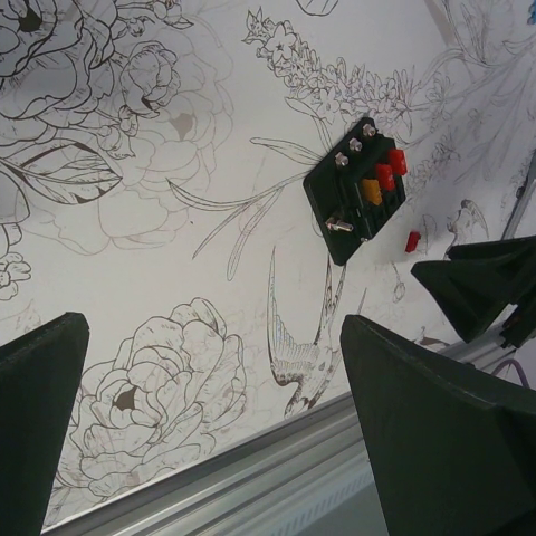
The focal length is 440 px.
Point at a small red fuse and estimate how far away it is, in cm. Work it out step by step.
Location: (398, 159)
Endpoints: (395, 148), (400, 175)
Span in pixels = sqrt((400 - 395)**2 + (175 - 148)**2) = 27 px
Real span ~ 1.8 cm
Depth = focal length * real span / span in pixels = 440 * 1.8 / 27 = 29.3 cm
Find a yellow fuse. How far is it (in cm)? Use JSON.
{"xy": [370, 184], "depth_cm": 28.0}
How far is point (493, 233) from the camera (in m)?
0.511
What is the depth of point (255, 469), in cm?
36.1
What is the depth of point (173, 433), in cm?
28.7
